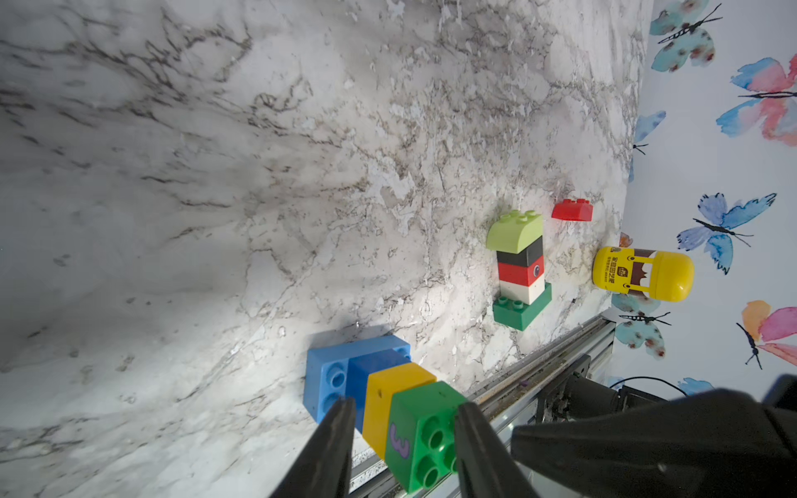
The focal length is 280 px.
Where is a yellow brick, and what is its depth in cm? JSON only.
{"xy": [402, 377], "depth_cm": 13.9}
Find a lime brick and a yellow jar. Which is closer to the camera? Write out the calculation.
Lime brick: pixel (516, 230), depth ≈ 24.7 cm
Yellow jar: pixel (654, 274), depth ≈ 42.7 cm
Compare the depths: 24.7 < 42.7
Answer: lime brick
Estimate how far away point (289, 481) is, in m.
0.061
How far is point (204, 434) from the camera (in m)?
0.133
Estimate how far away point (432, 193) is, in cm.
21.2
